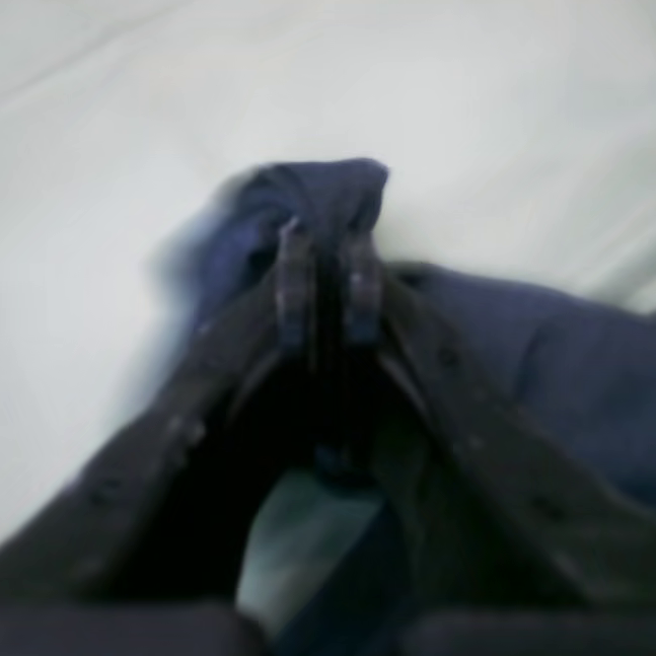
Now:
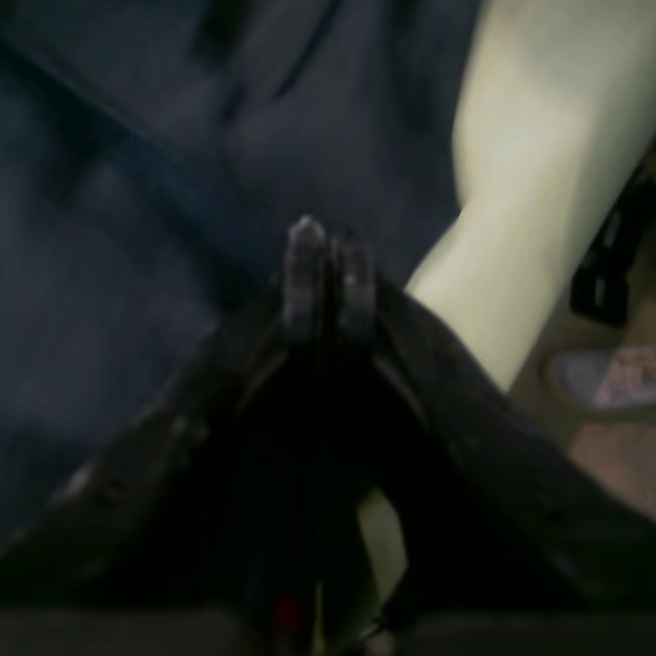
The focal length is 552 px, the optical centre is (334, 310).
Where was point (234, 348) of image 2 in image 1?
on the gripper
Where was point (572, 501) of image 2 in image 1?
on the gripper
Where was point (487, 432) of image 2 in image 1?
on the gripper
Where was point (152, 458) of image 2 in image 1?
on the gripper
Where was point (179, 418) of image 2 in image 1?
on the gripper
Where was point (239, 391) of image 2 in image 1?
on the gripper
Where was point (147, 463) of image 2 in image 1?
on the gripper
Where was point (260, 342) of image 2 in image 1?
on the gripper
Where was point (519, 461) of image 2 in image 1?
on the gripper
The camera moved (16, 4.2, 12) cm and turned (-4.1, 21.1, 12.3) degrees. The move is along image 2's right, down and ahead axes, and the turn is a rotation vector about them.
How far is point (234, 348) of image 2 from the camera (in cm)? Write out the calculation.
In image 1: it moves with the camera, so can't triangulate
Depth by eye ≈ 8.5 cm
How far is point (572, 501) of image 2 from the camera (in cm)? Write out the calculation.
In image 1: it moves with the camera, so can't triangulate
Depth by eye ≈ 5.8 cm
